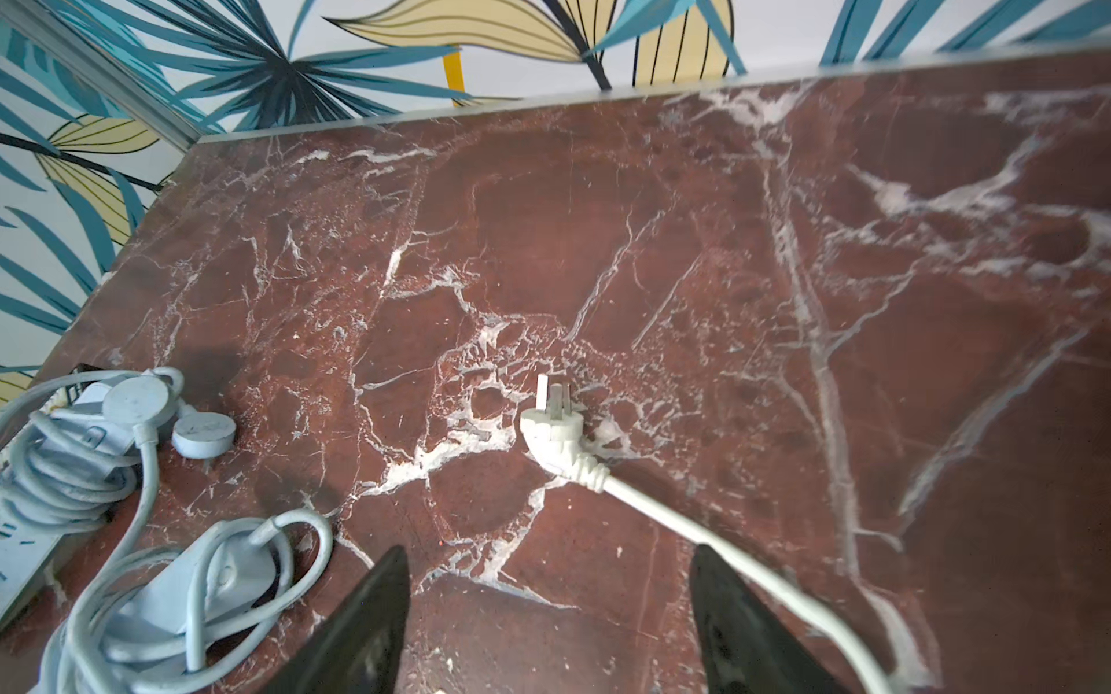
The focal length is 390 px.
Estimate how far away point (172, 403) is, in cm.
29.4
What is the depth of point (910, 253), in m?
0.207
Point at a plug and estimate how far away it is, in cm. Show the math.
Position in the image: (550, 423)
Edge pixels: (530, 452), (583, 427)
Apparent size = sqrt((583 - 530)^2 + (452 - 427)^2) = 59 px
Physical size ≈ 3.1 cm
Depth = focal length * physical size / apparent size = 390 * 3.1 / 59 = 20.5 cm
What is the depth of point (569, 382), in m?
0.241
